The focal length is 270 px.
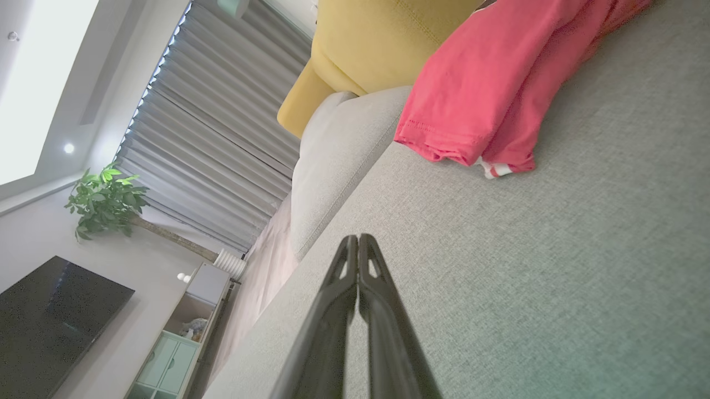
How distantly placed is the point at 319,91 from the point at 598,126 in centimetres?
279.8

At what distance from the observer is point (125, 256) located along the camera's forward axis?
2824 mm

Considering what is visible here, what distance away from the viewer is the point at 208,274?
2.934m

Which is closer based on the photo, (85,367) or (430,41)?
(430,41)

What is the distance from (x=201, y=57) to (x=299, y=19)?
4.446 feet

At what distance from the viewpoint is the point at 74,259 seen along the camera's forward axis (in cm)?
244.4

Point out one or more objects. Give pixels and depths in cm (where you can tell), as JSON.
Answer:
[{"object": "dark screen", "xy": [50, 316]}, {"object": "plant", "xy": [105, 202], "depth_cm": 275.8}]

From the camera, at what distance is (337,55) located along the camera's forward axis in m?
1.205

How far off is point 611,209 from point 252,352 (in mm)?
458

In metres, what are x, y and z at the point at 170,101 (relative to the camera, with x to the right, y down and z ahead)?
(-2.249, -1.462, 3.251)

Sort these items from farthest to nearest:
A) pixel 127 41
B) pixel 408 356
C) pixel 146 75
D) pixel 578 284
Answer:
1. pixel 146 75
2. pixel 127 41
3. pixel 578 284
4. pixel 408 356

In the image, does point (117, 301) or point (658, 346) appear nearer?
point (658, 346)

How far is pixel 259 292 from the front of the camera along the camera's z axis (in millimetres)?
2232

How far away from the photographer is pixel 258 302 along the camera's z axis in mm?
2119

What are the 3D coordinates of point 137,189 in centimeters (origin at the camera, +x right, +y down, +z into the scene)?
(-241.8, -34.8, 296.1)

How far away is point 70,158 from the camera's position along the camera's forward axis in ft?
10.078

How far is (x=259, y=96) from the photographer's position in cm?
337.5

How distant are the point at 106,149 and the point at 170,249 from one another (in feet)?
5.008
